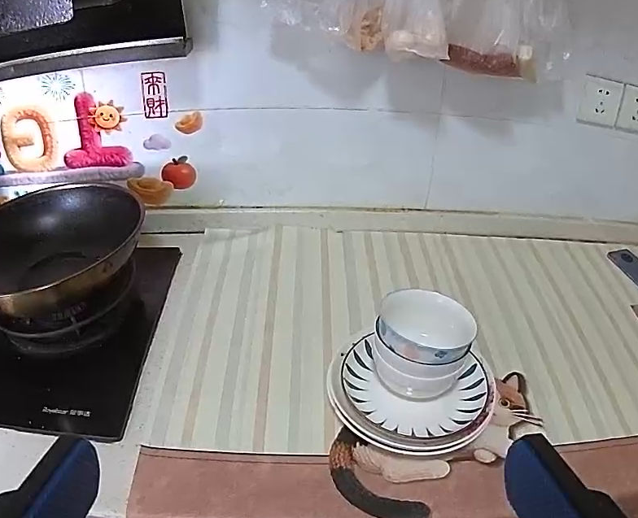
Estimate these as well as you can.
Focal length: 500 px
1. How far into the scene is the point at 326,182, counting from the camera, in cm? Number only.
87.2
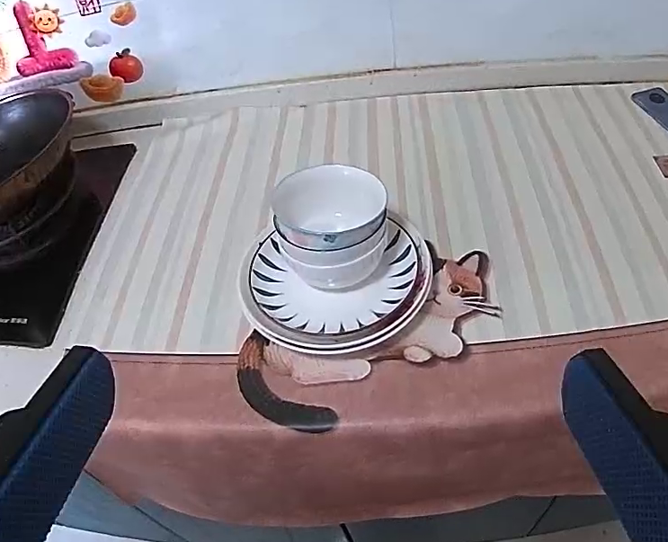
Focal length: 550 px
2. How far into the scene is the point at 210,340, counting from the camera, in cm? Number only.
59.7
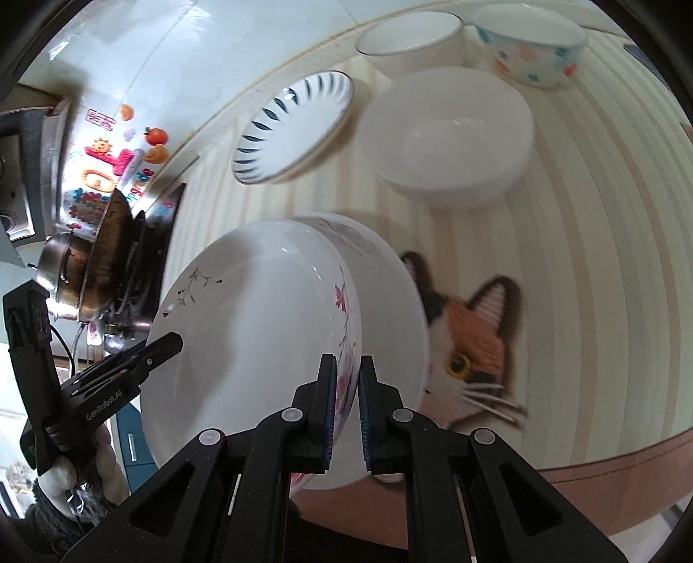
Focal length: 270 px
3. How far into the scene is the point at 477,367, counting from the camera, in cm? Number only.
14.6
